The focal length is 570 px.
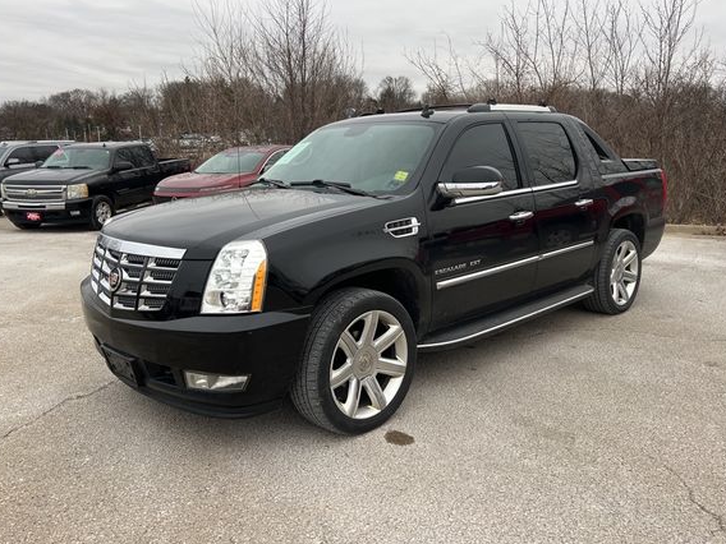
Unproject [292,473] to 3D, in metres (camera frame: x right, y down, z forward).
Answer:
(-0.35, 1.01, 2.90)

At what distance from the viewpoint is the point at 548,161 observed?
4512 mm

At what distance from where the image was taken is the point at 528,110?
4577mm

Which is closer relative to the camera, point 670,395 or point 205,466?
point 205,466

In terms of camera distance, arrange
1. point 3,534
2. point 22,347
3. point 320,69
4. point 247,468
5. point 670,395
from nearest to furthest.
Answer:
1. point 3,534
2. point 247,468
3. point 670,395
4. point 22,347
5. point 320,69

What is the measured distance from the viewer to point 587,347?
14.7ft

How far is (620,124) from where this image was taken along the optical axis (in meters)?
13.9

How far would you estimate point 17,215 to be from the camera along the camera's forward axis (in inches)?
462

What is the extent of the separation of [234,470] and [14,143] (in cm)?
1586

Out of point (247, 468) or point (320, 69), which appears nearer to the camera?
point (247, 468)

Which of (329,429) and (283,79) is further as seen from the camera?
(283,79)

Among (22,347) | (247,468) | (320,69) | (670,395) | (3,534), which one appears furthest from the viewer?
(320,69)

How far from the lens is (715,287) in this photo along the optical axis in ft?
20.6

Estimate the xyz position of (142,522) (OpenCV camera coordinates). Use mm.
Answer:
(-961, 1095, 2543)

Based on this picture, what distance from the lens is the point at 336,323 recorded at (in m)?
3.00

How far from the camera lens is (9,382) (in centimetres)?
408

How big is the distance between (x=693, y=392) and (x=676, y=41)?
12578 mm

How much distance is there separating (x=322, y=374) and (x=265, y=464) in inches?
21.4

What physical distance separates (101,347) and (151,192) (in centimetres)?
1080

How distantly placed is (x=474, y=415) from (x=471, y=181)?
1407mm

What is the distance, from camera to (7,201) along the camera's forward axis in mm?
11748

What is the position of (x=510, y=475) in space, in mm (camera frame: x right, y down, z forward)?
(725, 999, 2815)

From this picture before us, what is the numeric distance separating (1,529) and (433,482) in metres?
1.91
